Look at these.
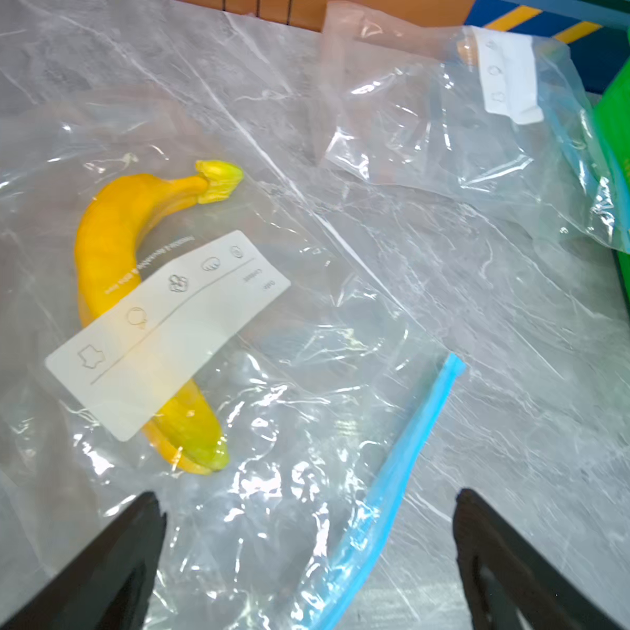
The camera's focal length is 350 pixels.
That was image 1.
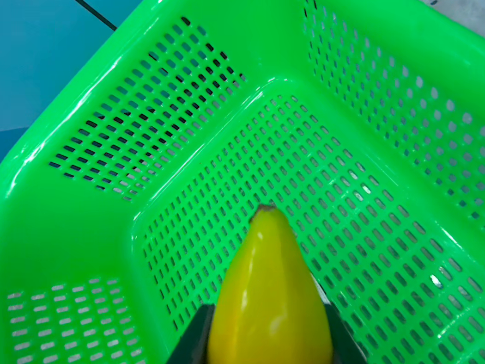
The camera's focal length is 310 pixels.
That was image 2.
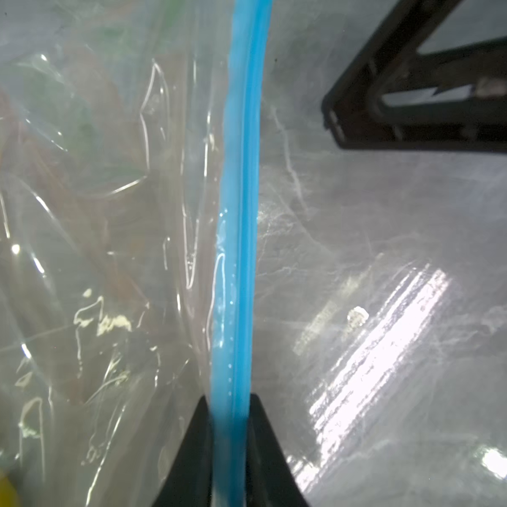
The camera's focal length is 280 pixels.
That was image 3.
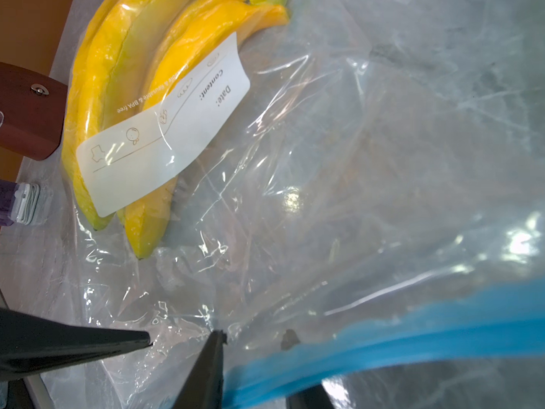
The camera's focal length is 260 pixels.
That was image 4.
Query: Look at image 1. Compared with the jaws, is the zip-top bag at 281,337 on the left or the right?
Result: left
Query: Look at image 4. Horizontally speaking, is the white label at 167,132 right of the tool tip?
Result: no
